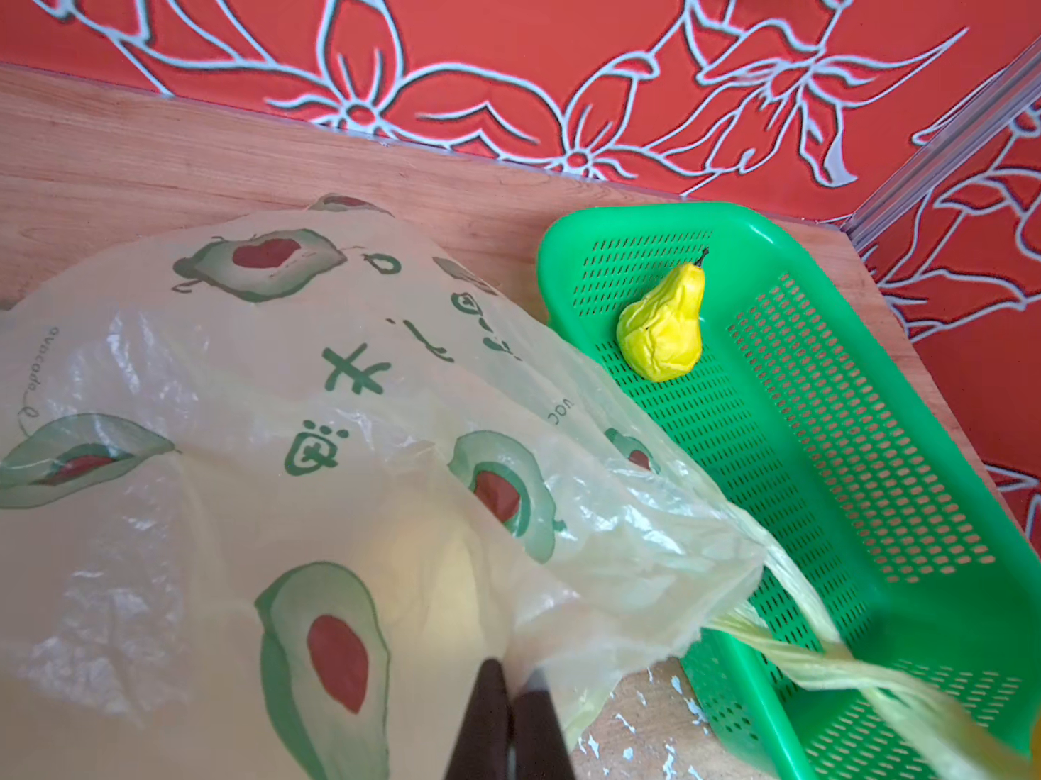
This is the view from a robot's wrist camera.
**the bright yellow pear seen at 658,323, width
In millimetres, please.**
60 millimetres

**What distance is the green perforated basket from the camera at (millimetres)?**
418 millimetres

